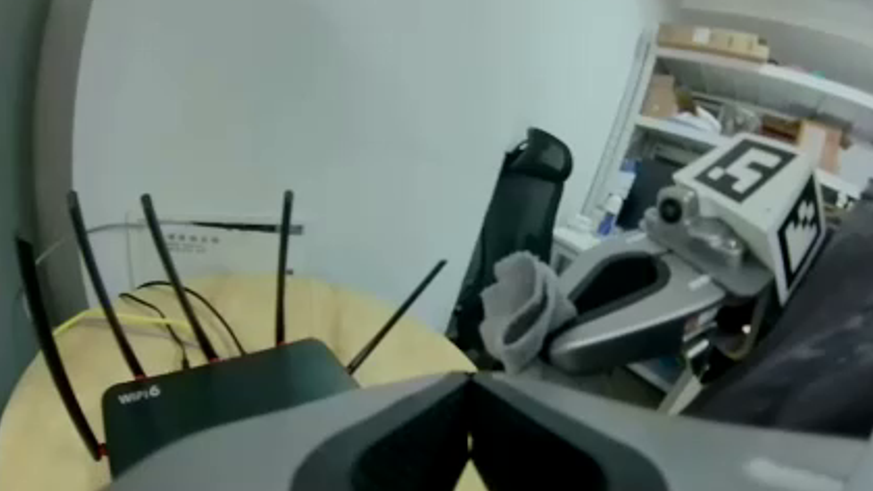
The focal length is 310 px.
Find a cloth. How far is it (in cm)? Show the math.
Position in the image: (522, 306)
Edges: (484, 346), (554, 269)
Size in pixels = √((554 - 484)² + (346 - 269)²) = 104 px
Real size ≈ 5.1 cm
Distance = focal length · real size / size in pixels = 310 · 5.1 / 104 = 15.2 cm
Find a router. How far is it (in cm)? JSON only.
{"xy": [221, 398], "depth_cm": 22.8}
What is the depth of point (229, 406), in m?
0.23
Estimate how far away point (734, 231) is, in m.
0.14
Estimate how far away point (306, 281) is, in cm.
53.4
